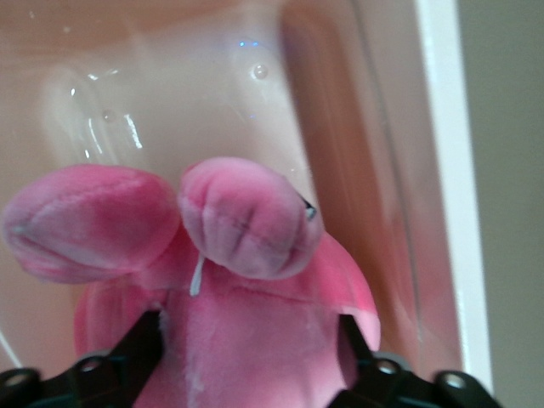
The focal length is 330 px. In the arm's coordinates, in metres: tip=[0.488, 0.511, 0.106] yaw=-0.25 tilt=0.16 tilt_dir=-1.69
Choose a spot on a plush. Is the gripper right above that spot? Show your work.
Plush: pixel (239, 265)
Going straight down, the gripper lands at: (252, 325)
Gap right in the image ≈ -0.003 m
Gap up in the image ≈ 0.044 m
Image right, in the arm's axes = (cos(yaw), sin(yaw)) = (cos(-0.25), sin(-0.25)) = (0.969, -0.247)
Image up, in the arm's axes = (-sin(yaw), cos(yaw)) = (0.247, 0.969)
Move = gap right · image right + gap up · image up = -0.003 · (0.969, -0.247) + 0.044 · (0.247, 0.969) = (0.008, 0.043) m
Target = tip + move = (0.488, 0.511) + (0.008, 0.043) = (0.496, 0.554) m
Length of the move = √(0.008² + 0.043²) = 0.044 m
Lined up (within 0.02 m)? 0.044 ≥ 0.02, so no
